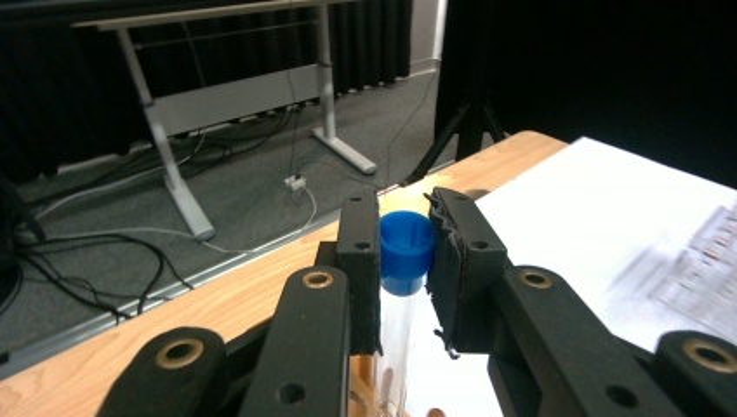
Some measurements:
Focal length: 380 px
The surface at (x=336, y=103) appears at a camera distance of 2.4 metres.
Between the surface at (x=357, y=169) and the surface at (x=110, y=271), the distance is 1.0 metres.
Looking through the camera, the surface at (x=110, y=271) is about 1.2 metres away.
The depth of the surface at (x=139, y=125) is 1.8 metres.
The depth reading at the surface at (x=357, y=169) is 1.7 metres.
